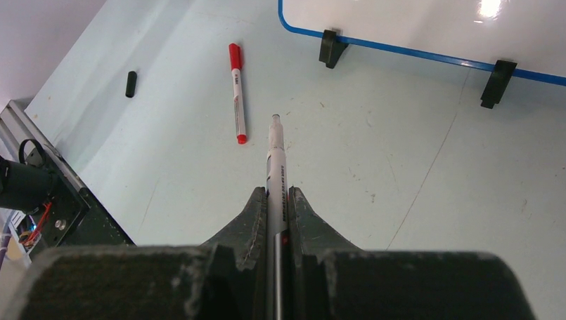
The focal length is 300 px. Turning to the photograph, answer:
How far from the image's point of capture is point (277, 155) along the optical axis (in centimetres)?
15.0

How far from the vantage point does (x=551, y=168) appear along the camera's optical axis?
0.709 ft

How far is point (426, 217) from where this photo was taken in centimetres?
23.8

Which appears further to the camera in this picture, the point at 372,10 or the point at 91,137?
the point at 91,137

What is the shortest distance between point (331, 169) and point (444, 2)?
6.51 inches

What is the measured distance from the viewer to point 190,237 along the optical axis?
0.322 meters

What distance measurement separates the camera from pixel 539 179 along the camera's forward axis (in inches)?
8.52

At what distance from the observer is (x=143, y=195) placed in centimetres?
37.2

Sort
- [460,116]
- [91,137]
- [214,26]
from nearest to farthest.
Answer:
[460,116] < [214,26] < [91,137]

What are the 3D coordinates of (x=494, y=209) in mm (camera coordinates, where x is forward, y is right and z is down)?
(221, 155, 36)

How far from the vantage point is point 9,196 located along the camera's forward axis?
1.262 ft

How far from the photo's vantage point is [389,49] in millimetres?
278

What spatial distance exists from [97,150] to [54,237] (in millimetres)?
130

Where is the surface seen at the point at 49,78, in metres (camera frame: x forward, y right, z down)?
(0.584, -0.460, -0.160)

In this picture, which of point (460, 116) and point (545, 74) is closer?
point (545, 74)

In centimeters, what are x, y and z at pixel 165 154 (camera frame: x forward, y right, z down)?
(37.9, -14.8, -0.7)

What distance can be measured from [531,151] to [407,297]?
0.852ft

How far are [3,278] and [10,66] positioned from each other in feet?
1.341

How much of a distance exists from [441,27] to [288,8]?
0.154 meters

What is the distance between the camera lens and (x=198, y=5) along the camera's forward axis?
0.462 meters

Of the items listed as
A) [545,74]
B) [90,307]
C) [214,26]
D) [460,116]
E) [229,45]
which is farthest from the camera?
[214,26]

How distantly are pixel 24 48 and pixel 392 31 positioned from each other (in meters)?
0.687
